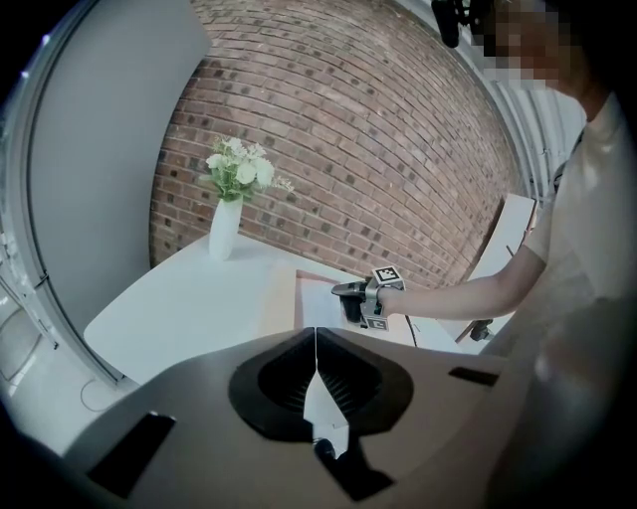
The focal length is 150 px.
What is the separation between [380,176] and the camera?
2.022 feet

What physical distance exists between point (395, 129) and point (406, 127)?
7.1cm

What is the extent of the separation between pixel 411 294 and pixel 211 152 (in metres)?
0.849

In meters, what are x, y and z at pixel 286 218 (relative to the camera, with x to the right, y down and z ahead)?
(-0.130, -0.160, 0.641)

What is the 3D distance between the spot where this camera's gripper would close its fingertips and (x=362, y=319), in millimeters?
285

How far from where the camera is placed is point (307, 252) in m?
0.720

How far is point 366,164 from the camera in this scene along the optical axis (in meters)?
0.588

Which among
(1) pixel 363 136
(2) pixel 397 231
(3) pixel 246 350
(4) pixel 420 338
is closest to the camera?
(3) pixel 246 350

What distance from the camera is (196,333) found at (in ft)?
0.682

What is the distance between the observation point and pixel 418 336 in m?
0.490

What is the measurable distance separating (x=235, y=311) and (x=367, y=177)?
701 mm

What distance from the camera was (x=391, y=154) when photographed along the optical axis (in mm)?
577

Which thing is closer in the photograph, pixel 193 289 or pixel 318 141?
pixel 193 289

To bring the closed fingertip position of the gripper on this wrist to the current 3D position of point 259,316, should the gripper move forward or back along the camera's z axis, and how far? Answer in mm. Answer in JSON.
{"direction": "forward", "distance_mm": 163}

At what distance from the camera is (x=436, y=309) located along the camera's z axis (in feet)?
0.830

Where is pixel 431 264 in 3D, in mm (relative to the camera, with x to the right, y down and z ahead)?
(801, 72, 891)

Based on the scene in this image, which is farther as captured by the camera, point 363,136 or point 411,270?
point 411,270

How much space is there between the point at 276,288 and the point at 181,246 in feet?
2.128

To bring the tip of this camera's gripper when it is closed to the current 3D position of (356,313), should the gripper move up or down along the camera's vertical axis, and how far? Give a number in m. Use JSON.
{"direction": "down", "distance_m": 0.105}

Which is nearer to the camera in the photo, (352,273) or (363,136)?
(363,136)

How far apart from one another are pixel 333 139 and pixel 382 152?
232 millimetres

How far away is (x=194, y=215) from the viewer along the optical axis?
568 mm

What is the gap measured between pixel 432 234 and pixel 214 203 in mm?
1187

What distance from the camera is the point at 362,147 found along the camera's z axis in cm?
55.5

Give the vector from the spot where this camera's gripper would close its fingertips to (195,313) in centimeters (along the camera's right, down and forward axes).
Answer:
(-24.4, 6.3, 12.7)

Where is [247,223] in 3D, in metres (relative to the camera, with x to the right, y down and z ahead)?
(-0.303, -0.139, 0.624)

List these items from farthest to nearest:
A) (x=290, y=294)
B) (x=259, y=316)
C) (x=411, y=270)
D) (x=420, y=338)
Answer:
1. (x=411, y=270)
2. (x=420, y=338)
3. (x=290, y=294)
4. (x=259, y=316)
